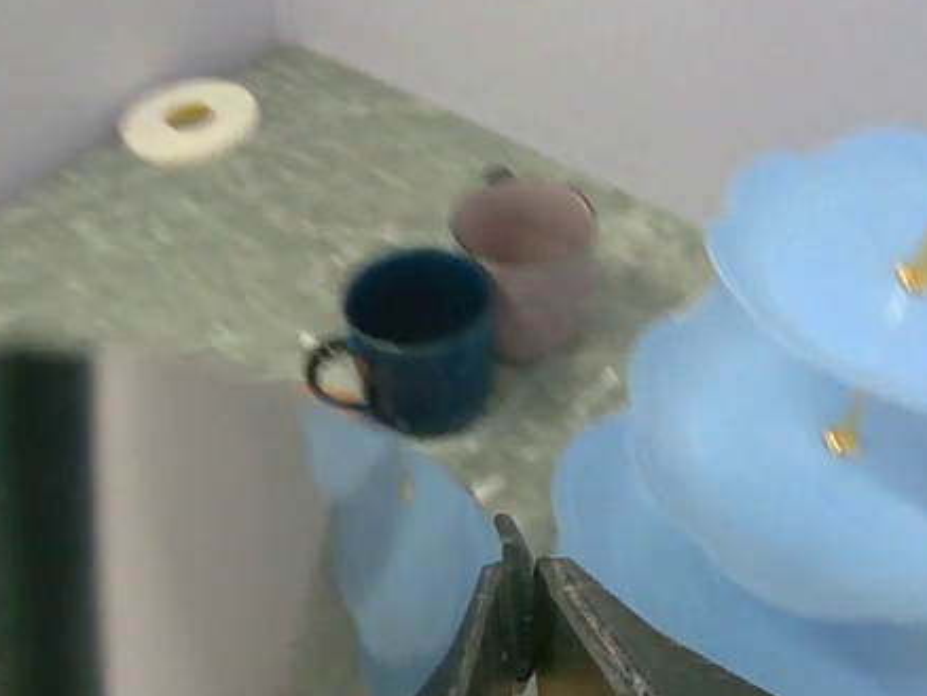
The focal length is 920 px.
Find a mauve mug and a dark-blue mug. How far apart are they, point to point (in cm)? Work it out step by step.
Mauve mug: at (525, 221), depth ≈ 60.3 cm
Dark-blue mug: at (413, 301), depth ≈ 58.3 cm
Difference in the image plane ≈ 9.3 cm
Depth difference = 60.3 - 58.3 = 2.0 cm
Distance = √(difference in the image plane² + depth difference²) = √(9.3² + 2.0²) = 9.5 cm
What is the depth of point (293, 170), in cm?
76.9
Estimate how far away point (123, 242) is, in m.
0.726
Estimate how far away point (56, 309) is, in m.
0.683
